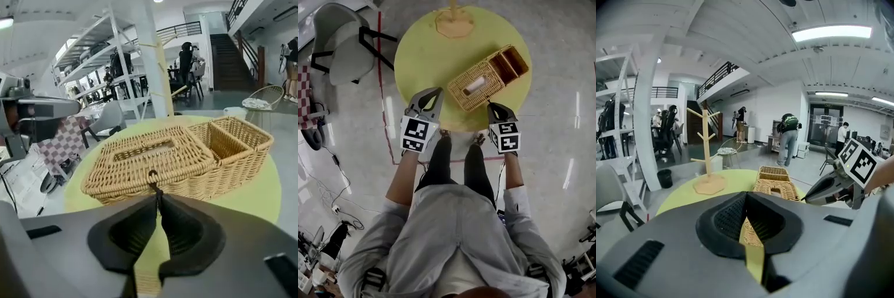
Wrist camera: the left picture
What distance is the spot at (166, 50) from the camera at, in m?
about 5.150 meters
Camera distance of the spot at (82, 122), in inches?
about 123.2 inches
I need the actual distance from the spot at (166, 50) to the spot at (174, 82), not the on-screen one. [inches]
about 232.9 inches
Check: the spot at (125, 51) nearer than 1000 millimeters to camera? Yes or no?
no
